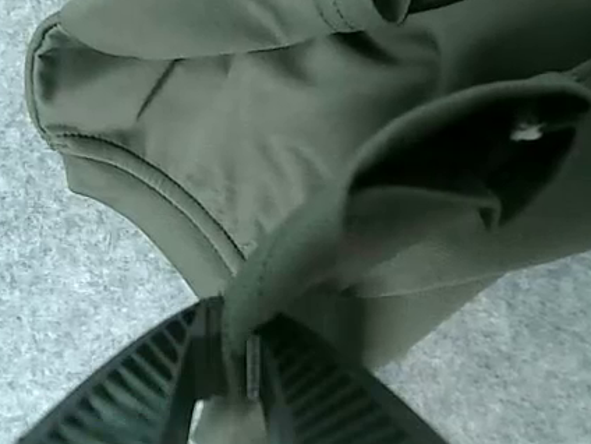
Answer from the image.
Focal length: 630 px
1. What depth does the camera see the crumpled olive-green shirt at pixel (283, 137) at, in cm?
20.7cm
2. please estimate depth for the surface at (326, 88)
(Unit: cm)
20.0cm
3. Let me know the depth of the surface at (588, 289). (Unit: cm)
20.1cm
4. Give me the range from the camera to the surface at (39, 411). (Unit: cm)
27.1cm
5. Depth estimate for the surface at (559, 380), please. (Unit: cm)
20.5cm
